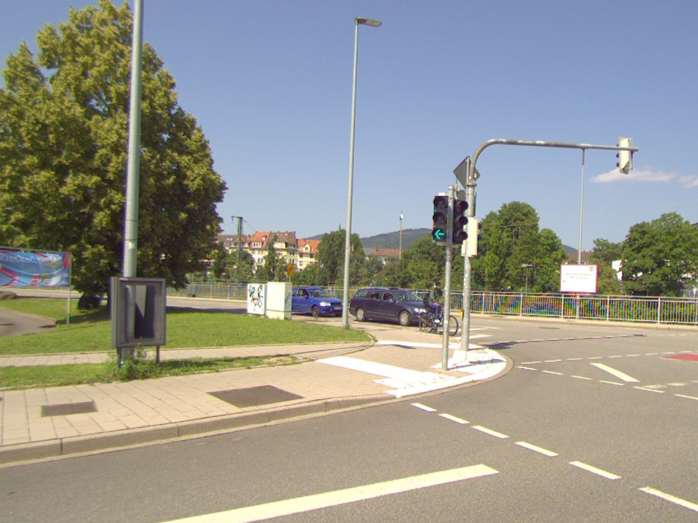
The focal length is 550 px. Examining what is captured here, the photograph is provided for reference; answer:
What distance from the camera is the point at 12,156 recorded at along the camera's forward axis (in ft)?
68.6

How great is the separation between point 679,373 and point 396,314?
13.1m

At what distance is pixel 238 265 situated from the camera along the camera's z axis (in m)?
71.2

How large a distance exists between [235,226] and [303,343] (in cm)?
6109

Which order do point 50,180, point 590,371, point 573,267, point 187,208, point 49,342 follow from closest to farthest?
point 590,371 < point 49,342 < point 50,180 < point 187,208 < point 573,267

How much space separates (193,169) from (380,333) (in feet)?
39.8

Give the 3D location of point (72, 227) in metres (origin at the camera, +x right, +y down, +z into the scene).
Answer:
(-10.52, -1.23, 22.30)

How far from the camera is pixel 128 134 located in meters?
7.93

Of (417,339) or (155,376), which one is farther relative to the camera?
(417,339)

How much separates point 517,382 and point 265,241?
4070 centimetres

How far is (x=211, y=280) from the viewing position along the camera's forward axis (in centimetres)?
5022

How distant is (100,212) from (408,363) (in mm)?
14759

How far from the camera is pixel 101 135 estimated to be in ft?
64.9

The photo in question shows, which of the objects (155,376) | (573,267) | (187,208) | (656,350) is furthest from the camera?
(573,267)

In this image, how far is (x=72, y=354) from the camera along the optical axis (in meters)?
9.94

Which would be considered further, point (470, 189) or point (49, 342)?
point (470, 189)

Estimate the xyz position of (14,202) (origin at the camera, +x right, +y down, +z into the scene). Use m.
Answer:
(-13.28, -2.24, 23.48)

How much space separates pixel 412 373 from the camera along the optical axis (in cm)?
898

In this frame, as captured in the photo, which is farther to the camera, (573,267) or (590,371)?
(573,267)

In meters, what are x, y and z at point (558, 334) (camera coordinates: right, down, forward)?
(6.72, 2.26, 17.15)

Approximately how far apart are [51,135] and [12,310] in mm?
12270

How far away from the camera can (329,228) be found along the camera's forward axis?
43.6 meters

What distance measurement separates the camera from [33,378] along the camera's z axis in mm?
7192
